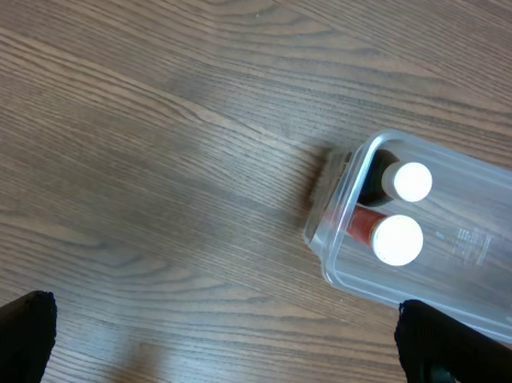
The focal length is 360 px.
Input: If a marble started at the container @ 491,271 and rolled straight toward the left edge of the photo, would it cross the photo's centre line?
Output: yes
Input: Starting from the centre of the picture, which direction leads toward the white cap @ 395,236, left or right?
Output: right
